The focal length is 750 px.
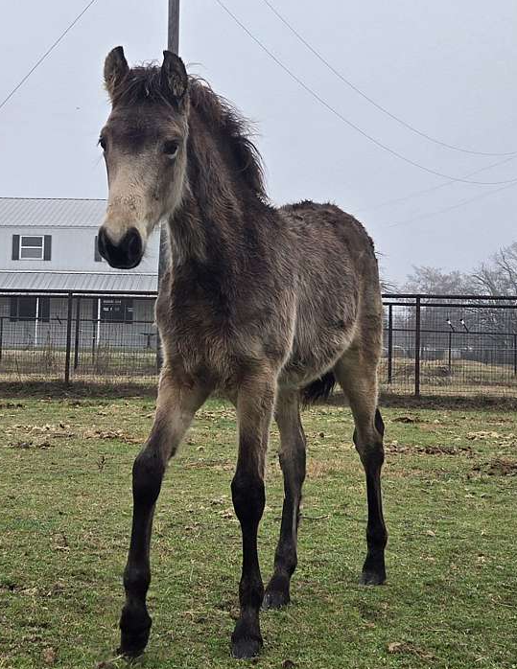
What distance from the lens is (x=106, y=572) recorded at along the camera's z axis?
4.34 m

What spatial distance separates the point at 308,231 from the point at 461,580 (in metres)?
2.42

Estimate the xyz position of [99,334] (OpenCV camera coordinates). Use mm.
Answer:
(-3408, 9, 15937)

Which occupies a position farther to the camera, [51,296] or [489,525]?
[51,296]

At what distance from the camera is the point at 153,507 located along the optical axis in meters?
3.56

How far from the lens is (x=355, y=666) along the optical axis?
3231 millimetres

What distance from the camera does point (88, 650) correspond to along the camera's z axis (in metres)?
3.28

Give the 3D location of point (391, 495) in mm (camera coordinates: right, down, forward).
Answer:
(1177, 1426, 6632)

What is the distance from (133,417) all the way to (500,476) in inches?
223

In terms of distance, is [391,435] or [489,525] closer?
[489,525]

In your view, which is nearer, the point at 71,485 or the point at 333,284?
the point at 333,284

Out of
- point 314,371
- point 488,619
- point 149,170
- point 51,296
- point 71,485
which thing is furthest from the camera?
point 51,296

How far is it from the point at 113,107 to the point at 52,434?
21.8 feet

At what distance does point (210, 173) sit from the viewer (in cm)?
387

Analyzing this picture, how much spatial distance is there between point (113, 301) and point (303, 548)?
14.2 m

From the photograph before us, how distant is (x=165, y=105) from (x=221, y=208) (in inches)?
24.8

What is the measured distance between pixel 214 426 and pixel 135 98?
7617 mm

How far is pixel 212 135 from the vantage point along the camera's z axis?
4.01 metres

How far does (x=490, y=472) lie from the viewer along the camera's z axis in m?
7.70

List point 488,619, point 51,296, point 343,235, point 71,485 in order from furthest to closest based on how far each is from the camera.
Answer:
point 51,296 → point 71,485 → point 343,235 → point 488,619

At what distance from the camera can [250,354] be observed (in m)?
3.57

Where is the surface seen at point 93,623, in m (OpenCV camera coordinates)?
(-0.79, 1.39, 3.60)

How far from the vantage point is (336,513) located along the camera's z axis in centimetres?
596
